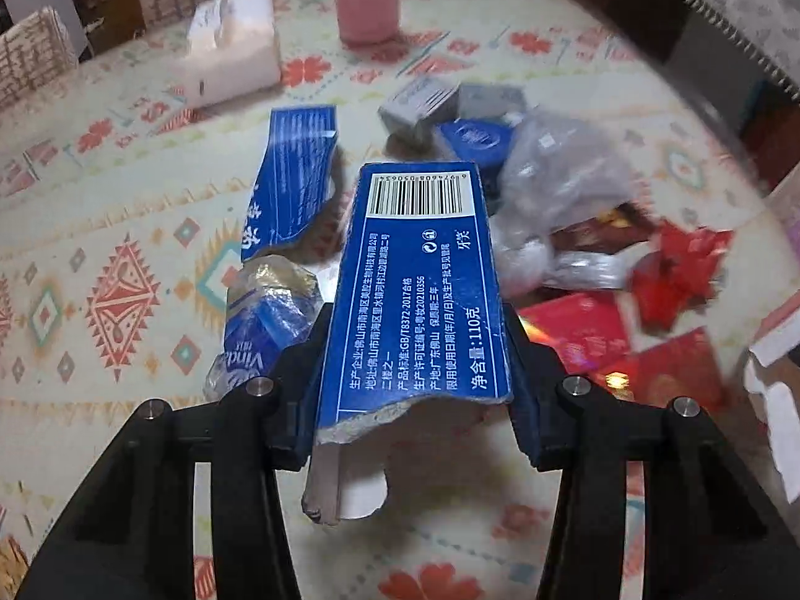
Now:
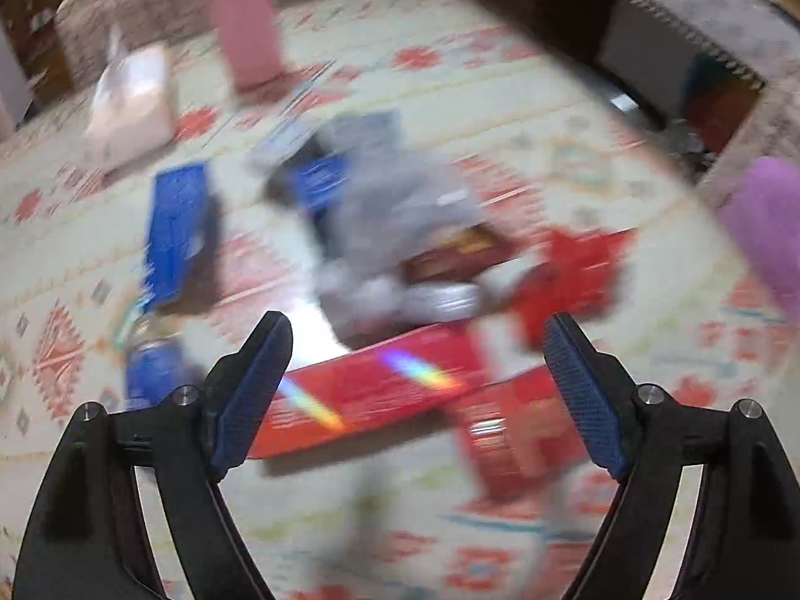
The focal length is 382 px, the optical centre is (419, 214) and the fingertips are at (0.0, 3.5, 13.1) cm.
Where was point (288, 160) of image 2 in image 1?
[425, 118]
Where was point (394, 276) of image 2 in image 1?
[549, 242]
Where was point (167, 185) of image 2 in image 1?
[287, 124]
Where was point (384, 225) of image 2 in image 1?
[550, 190]
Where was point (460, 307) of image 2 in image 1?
[611, 277]
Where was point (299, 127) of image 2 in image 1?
[435, 87]
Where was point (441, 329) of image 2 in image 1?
[588, 297]
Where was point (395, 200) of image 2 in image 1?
[566, 166]
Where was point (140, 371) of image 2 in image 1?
[258, 319]
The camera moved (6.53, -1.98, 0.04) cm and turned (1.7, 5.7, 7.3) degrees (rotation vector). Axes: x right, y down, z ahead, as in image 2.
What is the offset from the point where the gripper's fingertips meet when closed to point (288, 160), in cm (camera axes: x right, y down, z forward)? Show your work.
Same point in image 1: (425, 118)
Lens distortion: too large to triangulate
Depth by eye ~ 25.2 cm
Right of the camera ~ -9.1 cm
Down from the camera ~ -3.7 cm
Offset = (right, down, depth) - fingertips = (-9.1, -3.7, 25.2) - (0.0, 3.5, 13.1) = (-9.1, -7.2, 12.1) cm
Is that point where the fingertips would close? no
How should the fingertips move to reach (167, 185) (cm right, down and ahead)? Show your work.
Same point in image 1: (287, 124)
Lens distortion: too large to triangulate
Depth by eye ~ 23.4 cm
Right of the camera ~ -18.4 cm
Down from the camera ~ -2.1 cm
Offset = (right, down, depth) - fingertips = (-18.4, -2.1, 23.4) - (0.0, 3.5, 13.1) = (-18.4, -5.6, 10.3) cm
Is that point where the fingertips would close? no
